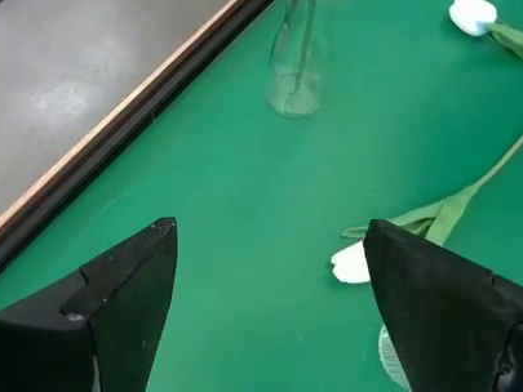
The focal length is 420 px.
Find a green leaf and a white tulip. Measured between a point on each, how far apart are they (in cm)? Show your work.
Green leaf: pixel (508, 36), depth: about 41.4 cm
White tulip: pixel (473, 13), depth: about 42.3 cm
Offset across the image: about 4.0 cm
Depth offset = 42.3 - 41.4 = 0.9 cm
Distance = sqrt(offset across the image^2 + depth offset^2) = sqrt(4.0^2 + 0.9^2) = 4.1 cm
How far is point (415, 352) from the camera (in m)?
0.082
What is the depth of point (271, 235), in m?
0.349
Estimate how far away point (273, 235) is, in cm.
34.9
